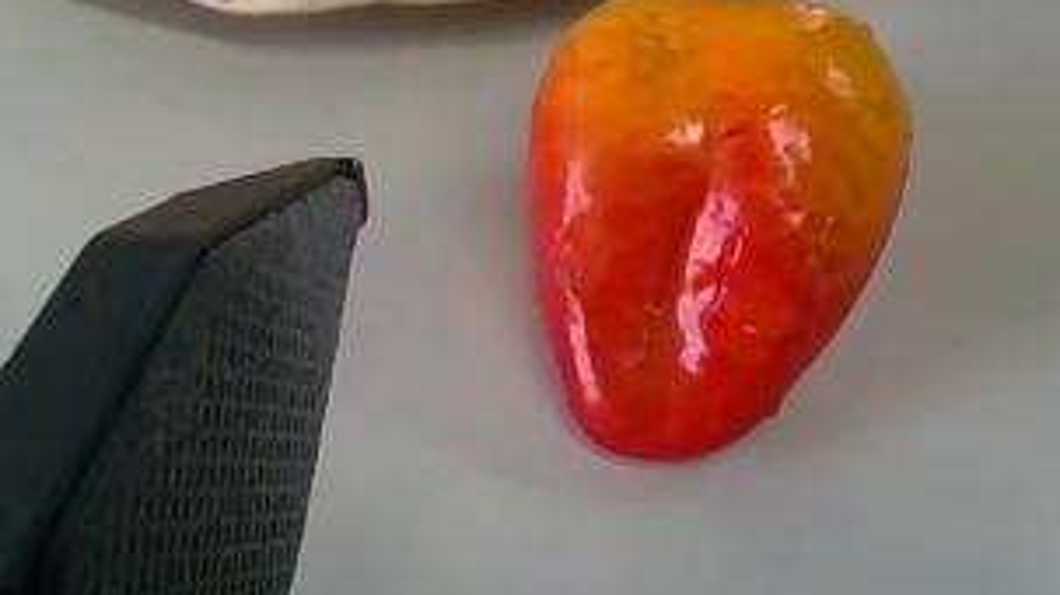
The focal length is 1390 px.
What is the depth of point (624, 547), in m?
0.177
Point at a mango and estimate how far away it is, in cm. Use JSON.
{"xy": [718, 208], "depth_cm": 18.2}
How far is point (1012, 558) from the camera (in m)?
0.177
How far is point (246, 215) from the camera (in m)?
0.084
